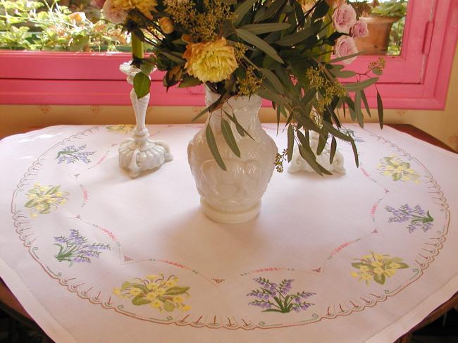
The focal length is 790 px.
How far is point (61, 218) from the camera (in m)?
1.571
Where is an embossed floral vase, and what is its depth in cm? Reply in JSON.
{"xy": [241, 171], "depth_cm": 148.0}
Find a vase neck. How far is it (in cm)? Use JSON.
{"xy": [237, 110], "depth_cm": 145.5}
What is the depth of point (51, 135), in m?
1.971
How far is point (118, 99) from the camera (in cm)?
211.5
